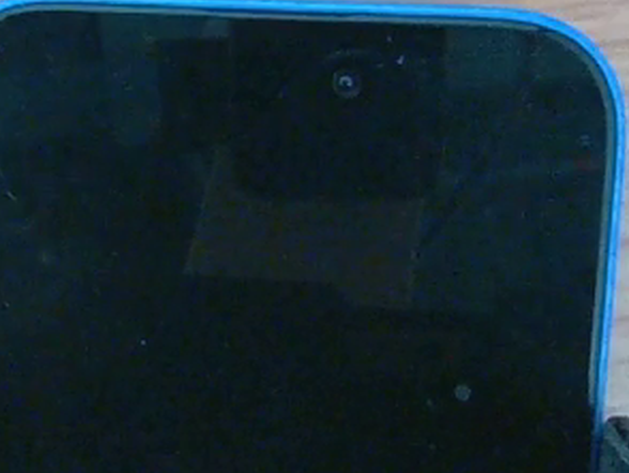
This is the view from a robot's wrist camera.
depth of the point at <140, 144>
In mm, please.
82 mm
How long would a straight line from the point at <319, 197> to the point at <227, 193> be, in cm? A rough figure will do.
1 cm
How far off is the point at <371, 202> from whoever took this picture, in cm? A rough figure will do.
8 cm
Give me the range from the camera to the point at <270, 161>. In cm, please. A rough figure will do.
8 cm
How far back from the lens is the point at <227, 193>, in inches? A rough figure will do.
3 in
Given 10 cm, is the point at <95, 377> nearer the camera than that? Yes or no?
yes
